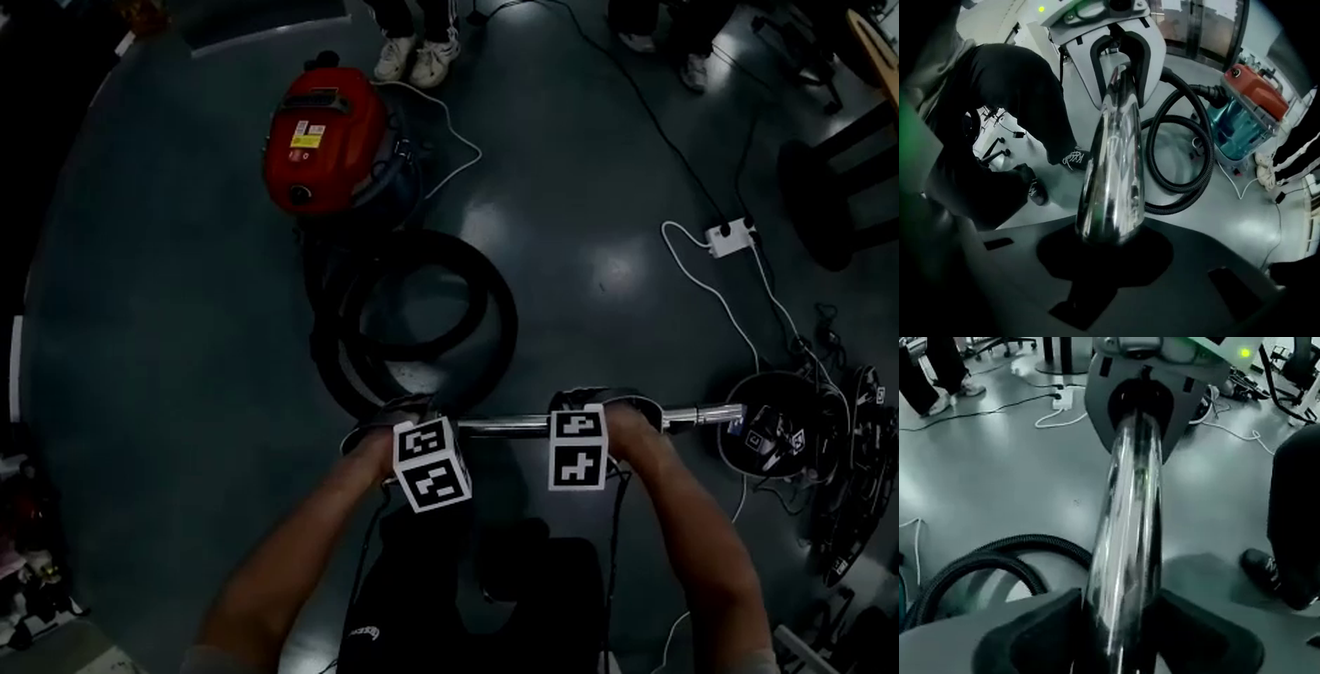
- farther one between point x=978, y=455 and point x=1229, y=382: point x=1229, y=382
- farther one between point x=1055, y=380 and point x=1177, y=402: point x=1055, y=380
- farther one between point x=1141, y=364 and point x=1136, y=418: point x=1136, y=418
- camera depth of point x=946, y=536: 0.459 metres
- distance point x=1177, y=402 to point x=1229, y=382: 1.516 metres
